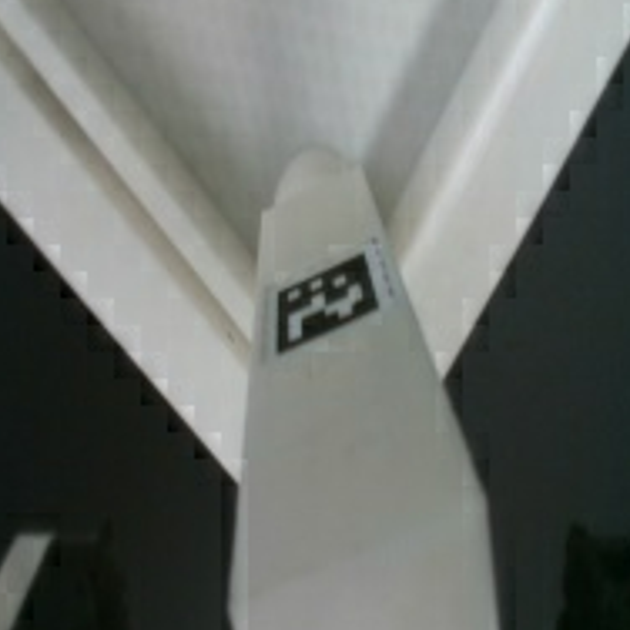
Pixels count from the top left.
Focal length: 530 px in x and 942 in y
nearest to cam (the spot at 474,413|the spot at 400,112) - the spot at 400,112
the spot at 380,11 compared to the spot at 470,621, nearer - the spot at 470,621
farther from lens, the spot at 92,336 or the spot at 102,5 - the spot at 92,336
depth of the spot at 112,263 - 15.5 cm
